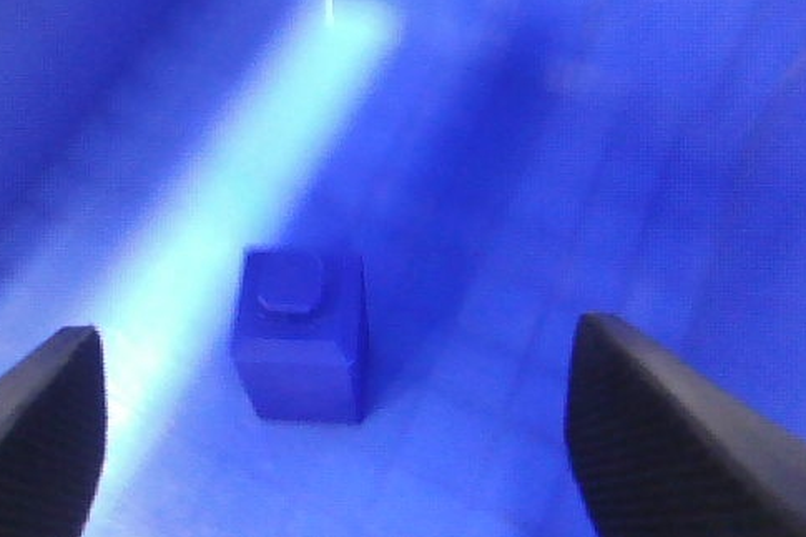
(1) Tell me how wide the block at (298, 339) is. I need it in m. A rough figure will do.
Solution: 0.05
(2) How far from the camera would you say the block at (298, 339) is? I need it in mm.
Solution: 302
